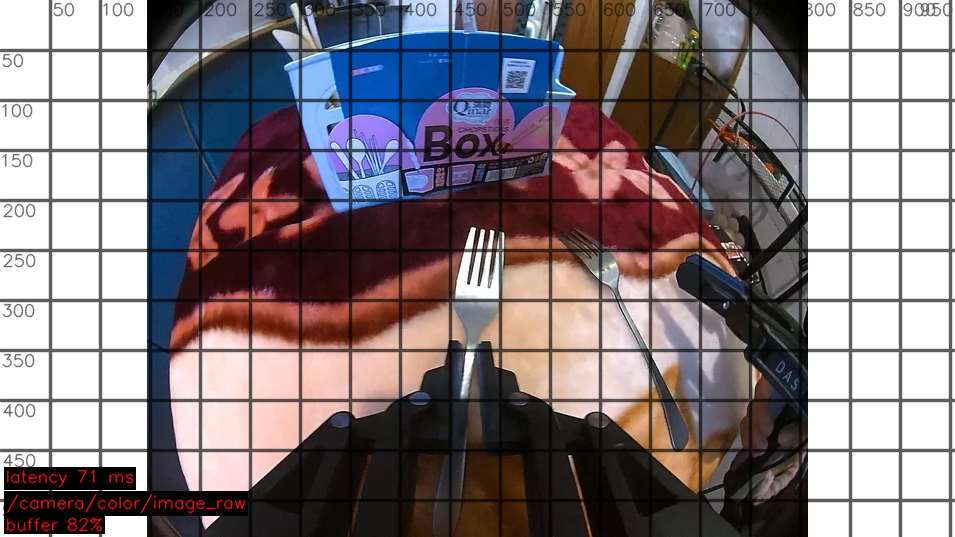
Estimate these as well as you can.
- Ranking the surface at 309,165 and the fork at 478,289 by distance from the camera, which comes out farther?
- Farther: the surface at 309,165
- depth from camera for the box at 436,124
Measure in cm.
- Roughly 12.3 cm.
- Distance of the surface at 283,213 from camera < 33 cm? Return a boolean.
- True
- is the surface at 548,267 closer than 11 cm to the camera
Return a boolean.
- False
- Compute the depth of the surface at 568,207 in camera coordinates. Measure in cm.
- Approximately 18.0 cm.
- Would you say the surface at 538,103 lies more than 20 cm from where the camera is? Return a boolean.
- False
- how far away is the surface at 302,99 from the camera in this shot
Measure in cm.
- 8.9 cm or so.
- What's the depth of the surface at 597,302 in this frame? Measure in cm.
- About 14.2 cm from the camera.
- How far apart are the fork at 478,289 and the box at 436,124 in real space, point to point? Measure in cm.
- 9.6 cm or so.
